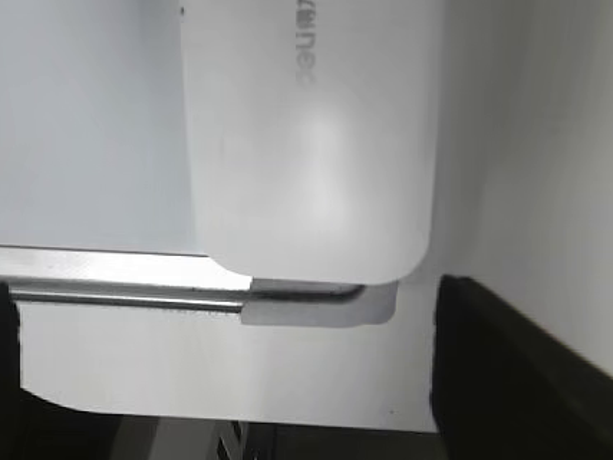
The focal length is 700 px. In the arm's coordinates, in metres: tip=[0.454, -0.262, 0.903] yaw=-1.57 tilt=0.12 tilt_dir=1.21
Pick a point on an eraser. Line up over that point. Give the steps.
Eraser: pixel (313, 62)
Where the gripper would land: (248, 182)
Gap right in the picture ≈ 0.015 m
Gap up in the picture ≈ 0.032 m
Picture right, in the arm's axes = (cos(yaw), sin(yaw)) = (cos(-1.57), sin(-1.57)) = (0.001, -1.000)
Picture up, in the arm's axes = (-sin(yaw), cos(yaw)) = (1.000, 0.001)
Move = gap right * picture right + gap up * picture up = 0.015 * (0.001, -1.000) + 0.032 * (1.000, 0.001) = (0.032, -0.015) m
Goal = tip + move = (0.454, -0.262) + (0.032, -0.015) = (0.486, -0.277) m
Length of the move = sqrt(0.032^2 + (-0.015)^2) = 0.035 m
Lined up before the move (within 0.02 m)? 0.035 >= 0.02, so no
